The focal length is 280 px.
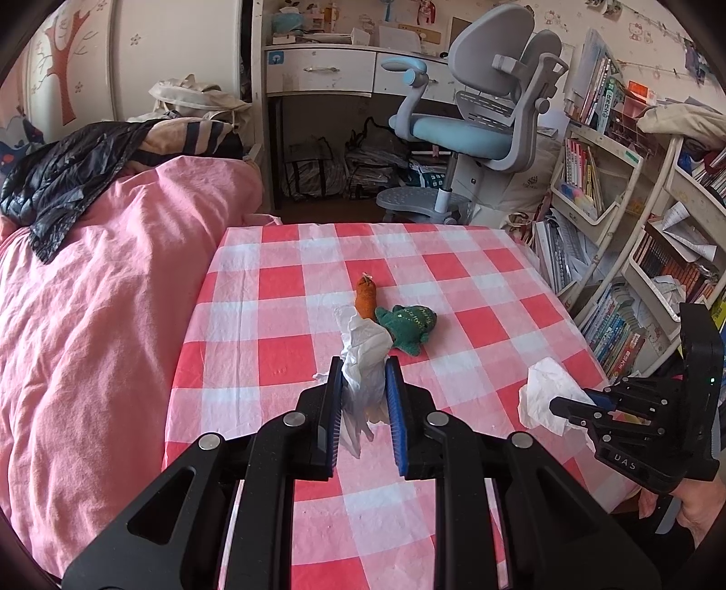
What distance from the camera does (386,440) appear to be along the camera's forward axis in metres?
0.213

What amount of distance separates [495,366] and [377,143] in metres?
1.449

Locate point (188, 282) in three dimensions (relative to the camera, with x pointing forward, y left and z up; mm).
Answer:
(306, 218, 17)

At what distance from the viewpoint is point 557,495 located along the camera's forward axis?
0.043 meters

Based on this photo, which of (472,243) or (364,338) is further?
(472,243)

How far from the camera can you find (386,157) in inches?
53.93

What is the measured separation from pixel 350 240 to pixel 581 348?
0.368m

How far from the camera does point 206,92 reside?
59.4 cm

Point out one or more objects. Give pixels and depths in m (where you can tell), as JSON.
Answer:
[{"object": "pink duvet", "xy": [91, 295]}, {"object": "red-and-white checked tablecloth", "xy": [282, 363], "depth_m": 0.258}, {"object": "grey-and-blue desk chair", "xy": [477, 118], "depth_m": 0.607}, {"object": "crumpled white tissue", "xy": [363, 363], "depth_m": 0.116}, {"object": "black jacket", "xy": [59, 182]}, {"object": "green plush toy", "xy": [409, 325], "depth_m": 0.275}]

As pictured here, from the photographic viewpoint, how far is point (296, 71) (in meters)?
0.768

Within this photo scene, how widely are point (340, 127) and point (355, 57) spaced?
2.094 ft

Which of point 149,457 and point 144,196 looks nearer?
point 149,457

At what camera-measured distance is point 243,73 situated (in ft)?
2.295

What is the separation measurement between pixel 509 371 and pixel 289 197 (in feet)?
4.302

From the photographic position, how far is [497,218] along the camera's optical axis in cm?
93.4

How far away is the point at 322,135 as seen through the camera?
1.411 metres

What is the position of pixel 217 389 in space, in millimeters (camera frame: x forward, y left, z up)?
(227, 134, -88)
